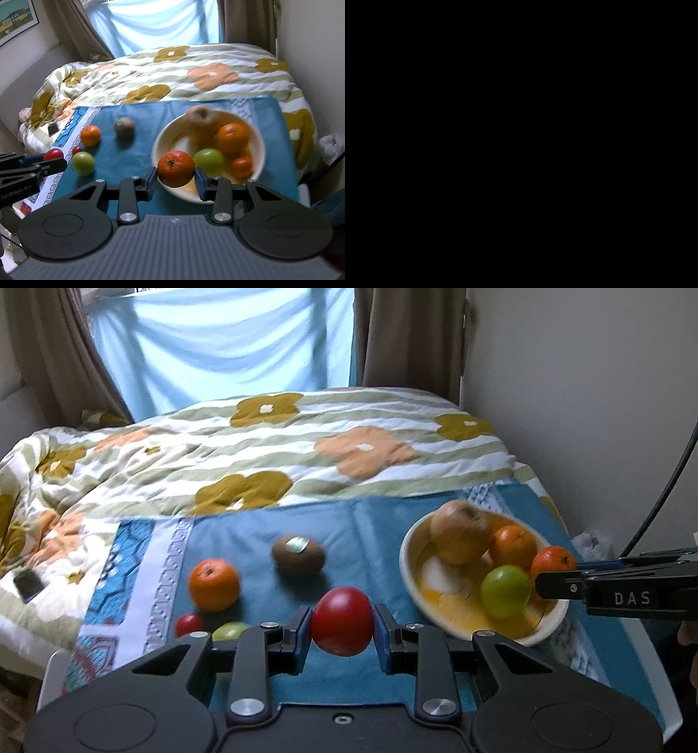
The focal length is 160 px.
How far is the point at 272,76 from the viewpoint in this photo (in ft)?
2.351

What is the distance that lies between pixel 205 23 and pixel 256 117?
4.563 ft

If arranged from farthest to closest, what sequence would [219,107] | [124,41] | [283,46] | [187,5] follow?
[124,41] → [187,5] → [283,46] → [219,107]

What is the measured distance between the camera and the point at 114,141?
1.254ft

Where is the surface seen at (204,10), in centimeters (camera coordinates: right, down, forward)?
(28.8, -114.7, 117.6)

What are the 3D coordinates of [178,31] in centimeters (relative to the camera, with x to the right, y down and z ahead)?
(4.2, -99.7, 137.6)

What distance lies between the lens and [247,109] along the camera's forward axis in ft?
1.192

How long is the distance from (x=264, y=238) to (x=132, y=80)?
109.0 cm

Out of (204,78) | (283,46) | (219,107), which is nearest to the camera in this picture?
(219,107)

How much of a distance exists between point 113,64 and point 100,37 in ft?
1.998

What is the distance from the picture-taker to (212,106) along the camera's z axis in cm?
40.1

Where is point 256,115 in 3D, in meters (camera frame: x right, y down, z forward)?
(0.193, -0.039, 0.343)

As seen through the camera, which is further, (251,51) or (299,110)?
(251,51)

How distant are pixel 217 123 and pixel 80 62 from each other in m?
1.724

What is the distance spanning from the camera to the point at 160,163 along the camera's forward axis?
0.139 m

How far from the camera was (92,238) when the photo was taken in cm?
4.0

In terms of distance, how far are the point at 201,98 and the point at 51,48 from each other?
173.5 centimetres

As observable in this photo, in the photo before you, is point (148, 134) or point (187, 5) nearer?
point (148, 134)

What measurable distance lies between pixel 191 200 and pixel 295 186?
18.3cm

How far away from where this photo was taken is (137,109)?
44.8cm

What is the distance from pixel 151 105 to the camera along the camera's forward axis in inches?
17.66

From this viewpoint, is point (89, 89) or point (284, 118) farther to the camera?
point (89, 89)

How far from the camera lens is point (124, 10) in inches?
48.43
